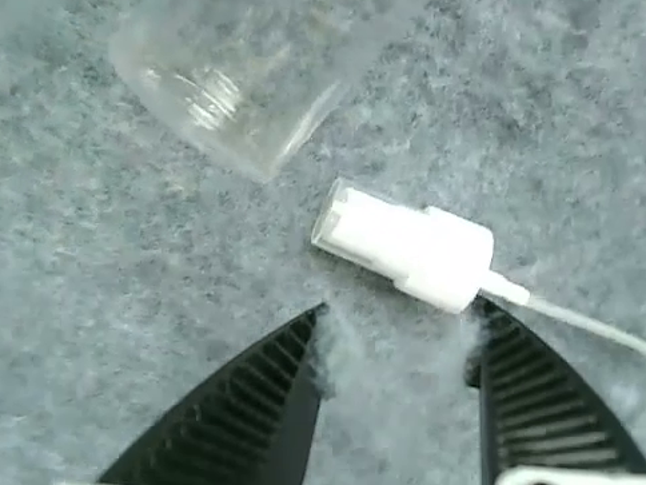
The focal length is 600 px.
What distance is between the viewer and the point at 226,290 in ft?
0.54

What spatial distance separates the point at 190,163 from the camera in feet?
0.50

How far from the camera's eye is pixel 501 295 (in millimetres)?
164

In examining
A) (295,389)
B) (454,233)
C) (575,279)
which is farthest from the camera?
(575,279)

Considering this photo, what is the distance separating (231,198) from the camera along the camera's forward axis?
0.515ft

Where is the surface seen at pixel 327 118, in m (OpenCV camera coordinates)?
(0.001, -0.031, 0.152)

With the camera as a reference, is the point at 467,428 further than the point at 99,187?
Yes

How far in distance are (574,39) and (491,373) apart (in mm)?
92

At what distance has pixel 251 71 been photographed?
0.484 feet

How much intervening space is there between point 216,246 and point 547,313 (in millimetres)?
95

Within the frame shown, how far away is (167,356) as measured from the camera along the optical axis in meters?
0.17

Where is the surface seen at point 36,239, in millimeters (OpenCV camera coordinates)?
(-72, -1, 157)

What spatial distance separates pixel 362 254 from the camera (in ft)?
0.49

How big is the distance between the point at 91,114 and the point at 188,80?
0.03 meters

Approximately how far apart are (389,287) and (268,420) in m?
0.07

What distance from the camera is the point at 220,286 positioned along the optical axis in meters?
0.16

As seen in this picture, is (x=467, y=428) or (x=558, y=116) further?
(x=467, y=428)
